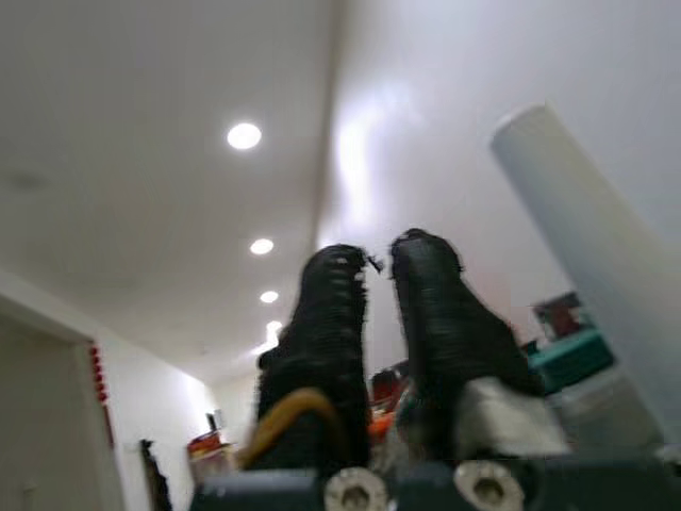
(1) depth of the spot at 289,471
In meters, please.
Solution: Approx. 0.069 m.
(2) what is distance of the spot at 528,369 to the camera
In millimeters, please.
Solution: Approx. 80 mm.
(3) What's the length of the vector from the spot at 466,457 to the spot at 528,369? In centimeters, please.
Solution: Approx. 2.0 cm.
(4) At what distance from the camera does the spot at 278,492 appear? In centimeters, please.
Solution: Approx. 6.1 cm.
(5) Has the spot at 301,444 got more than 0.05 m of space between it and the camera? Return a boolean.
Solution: True
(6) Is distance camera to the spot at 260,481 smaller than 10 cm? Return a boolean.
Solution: True
